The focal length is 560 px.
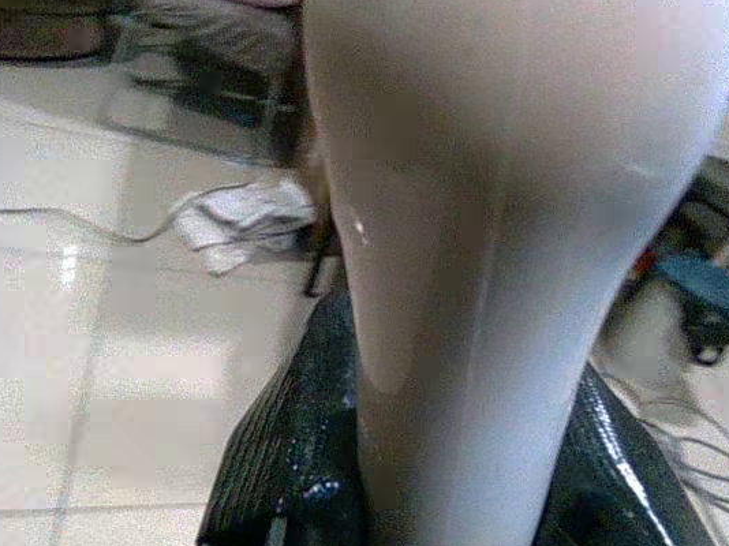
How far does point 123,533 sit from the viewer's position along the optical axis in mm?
766

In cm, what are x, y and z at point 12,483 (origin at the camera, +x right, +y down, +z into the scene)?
(-47.8, 28.7, 77.0)

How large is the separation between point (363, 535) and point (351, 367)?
17 millimetres

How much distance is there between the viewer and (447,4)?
0.150 feet

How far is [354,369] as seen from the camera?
0.199ft

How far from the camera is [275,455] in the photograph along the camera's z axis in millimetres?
55

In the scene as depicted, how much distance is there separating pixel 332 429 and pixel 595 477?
2.7 cm

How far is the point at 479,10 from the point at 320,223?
1.244 metres

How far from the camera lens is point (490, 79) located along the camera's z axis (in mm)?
46

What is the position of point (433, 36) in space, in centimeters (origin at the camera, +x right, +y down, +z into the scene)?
(0.6, -2.0, 4.6)

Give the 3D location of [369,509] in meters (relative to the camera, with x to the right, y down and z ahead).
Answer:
(0.001, 0.025, 0.059)

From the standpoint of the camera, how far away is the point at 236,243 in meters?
1.272

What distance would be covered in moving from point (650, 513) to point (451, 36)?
0.158 ft

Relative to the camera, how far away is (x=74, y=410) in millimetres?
869

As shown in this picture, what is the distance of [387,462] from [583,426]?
2.1 cm

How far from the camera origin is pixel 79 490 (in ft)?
2.589

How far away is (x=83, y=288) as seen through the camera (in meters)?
1.056

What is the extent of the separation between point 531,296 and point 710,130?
24 millimetres
